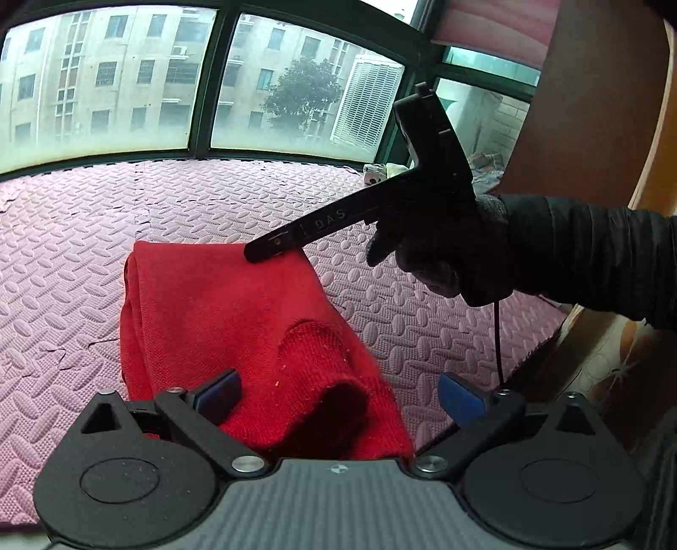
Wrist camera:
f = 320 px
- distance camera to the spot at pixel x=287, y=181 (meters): 0.638
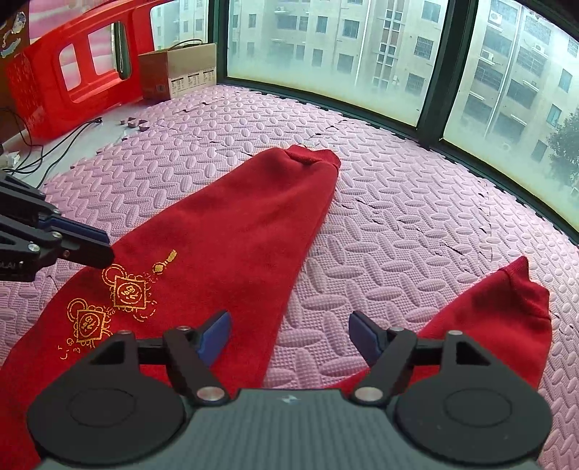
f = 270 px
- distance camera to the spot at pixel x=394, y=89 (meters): 0.471
